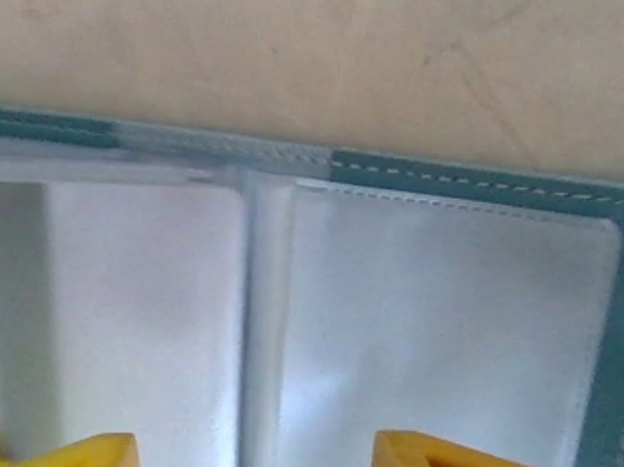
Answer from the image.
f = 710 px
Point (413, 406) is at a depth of 12.9 centimetres.
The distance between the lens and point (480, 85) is 11.9 centimetres.
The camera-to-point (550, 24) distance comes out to 11.4 centimetres.
